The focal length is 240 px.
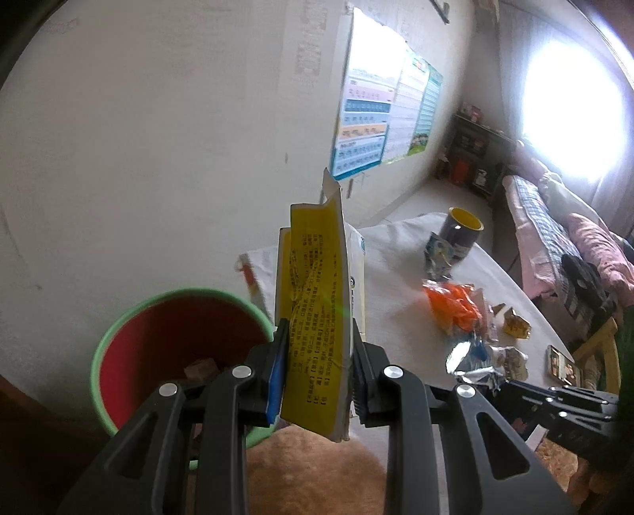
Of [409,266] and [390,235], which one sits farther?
[390,235]

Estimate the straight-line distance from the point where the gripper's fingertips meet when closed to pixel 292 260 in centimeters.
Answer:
4.2

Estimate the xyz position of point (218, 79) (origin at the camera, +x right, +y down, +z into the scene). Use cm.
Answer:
(-16.6, -31.2, 29.1)

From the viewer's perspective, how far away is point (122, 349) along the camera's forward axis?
0.236 metres

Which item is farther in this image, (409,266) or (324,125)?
(324,125)

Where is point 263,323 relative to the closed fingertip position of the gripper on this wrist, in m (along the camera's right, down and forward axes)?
(-0.063, 0.032, 0.143)

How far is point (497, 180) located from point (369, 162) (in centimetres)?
184.9

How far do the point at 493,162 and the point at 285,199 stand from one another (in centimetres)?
241.8

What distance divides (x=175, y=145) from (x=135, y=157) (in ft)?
0.236

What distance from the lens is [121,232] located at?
30.2cm

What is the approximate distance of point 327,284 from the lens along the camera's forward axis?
100 mm

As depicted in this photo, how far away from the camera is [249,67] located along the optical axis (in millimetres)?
316

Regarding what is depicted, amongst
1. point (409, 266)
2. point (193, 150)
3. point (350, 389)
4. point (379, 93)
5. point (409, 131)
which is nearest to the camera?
point (350, 389)

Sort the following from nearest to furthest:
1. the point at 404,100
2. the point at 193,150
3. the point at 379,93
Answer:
the point at 193,150 → the point at 379,93 → the point at 404,100

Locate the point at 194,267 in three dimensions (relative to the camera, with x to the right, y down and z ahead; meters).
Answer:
(-0.267, 0.001, 0.481)

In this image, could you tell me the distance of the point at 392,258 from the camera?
17.17 inches

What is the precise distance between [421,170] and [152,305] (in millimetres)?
1843

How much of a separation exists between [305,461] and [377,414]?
0.357 feet

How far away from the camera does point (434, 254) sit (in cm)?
41.1

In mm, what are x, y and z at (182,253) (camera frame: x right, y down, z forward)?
(-272, -26, 437)

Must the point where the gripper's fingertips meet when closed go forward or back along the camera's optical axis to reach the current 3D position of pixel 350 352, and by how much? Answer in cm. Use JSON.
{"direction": "back", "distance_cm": 4.4}

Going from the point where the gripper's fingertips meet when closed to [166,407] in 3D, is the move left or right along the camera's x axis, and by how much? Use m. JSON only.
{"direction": "left", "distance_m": 0.044}

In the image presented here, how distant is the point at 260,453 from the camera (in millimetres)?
138

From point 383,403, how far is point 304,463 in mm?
109

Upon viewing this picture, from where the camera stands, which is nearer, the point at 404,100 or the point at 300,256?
the point at 300,256

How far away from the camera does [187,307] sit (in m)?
0.302

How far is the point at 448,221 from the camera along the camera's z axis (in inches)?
17.34
